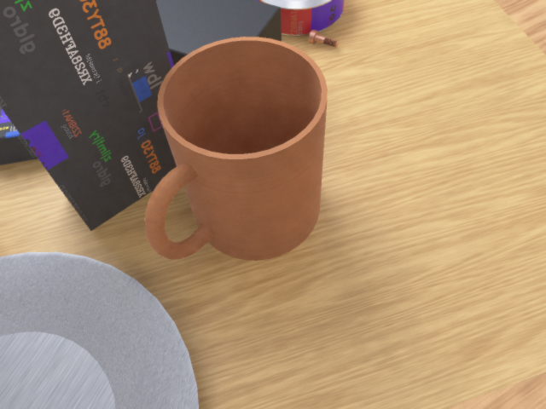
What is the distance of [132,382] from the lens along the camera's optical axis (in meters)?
0.268

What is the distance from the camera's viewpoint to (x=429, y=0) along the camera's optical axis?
1.481ft

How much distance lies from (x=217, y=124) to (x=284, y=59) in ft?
0.224

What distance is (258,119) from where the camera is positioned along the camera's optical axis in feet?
1.067

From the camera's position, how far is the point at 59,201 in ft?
1.138

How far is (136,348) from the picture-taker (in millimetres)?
275

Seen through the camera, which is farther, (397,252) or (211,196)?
(397,252)

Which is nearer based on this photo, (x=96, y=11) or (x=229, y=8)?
(x=96, y=11)

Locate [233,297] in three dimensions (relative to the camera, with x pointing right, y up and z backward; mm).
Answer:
(-25, -58, -301)

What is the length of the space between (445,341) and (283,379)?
0.096 m

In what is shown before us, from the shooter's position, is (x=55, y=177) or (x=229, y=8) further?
(x=229, y=8)

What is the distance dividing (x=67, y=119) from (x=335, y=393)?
20.8cm

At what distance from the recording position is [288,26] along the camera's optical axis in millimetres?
420

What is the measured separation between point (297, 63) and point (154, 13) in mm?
80

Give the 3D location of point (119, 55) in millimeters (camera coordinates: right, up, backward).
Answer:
(-81, 78, -257)

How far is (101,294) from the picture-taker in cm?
29.2

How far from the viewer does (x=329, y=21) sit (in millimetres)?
426
